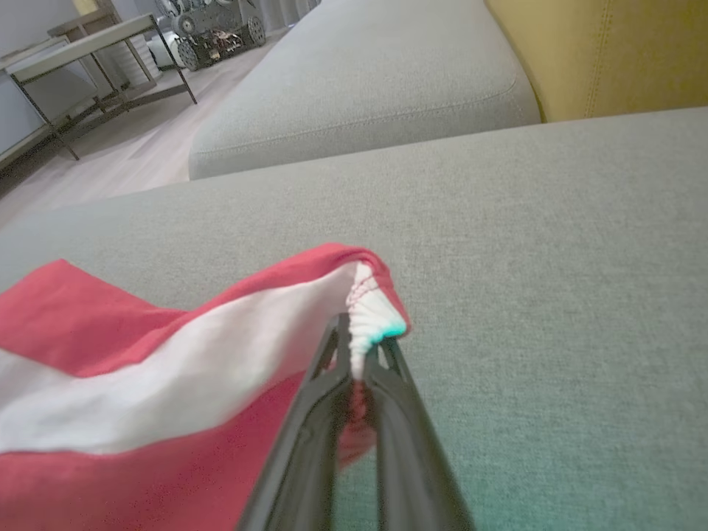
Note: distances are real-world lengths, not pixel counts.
**Question:** I'm wondering how far the spot at pixel column 307, row 218 is from the spot at pixel column 570, row 168.
**Answer:** 7.5 inches.

**Question:** The spot at pixel column 109, row 89 and the spot at pixel column 123, row 231: distance?
**Answer:** 117.7 inches.

**Question:** distance camera the spot at pixel column 570, row 168
**Answer:** 10.0 inches.

**Question:** Depth reading at the spot at pixel column 307, row 218?
**Answer:** 11.0 inches.

